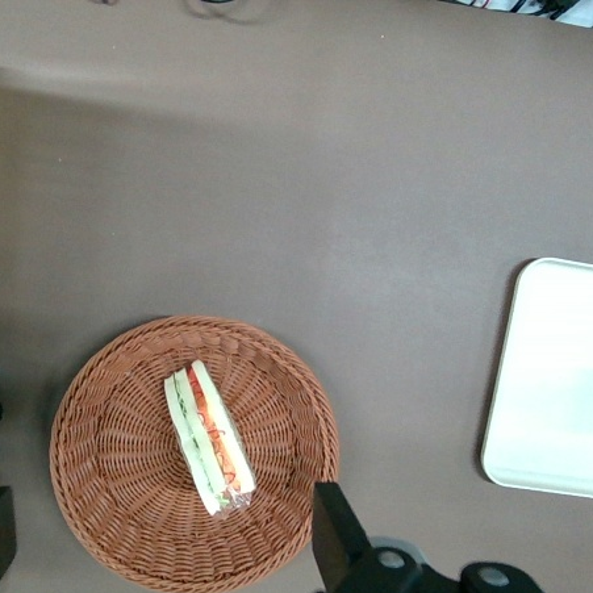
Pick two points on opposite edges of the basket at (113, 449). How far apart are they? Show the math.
Physical size ≈ 29.3 cm
Opposite edges: (134, 582), (250, 326)
Size in the image = sqrt((250 - 134)^2 + (582 - 326)^2) = 281 px
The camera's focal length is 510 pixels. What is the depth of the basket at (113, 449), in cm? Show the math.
Distance from the camera = focal length * physical size / size in the image = 510 * 29.3 / 281 = 53.2 cm
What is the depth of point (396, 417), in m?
0.582
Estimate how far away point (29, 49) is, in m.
0.532
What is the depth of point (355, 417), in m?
0.580
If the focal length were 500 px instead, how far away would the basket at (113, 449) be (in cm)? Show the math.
Distance from the camera = focal length * physical size / size in the image = 500 * 29.3 / 281 = 52.1 cm
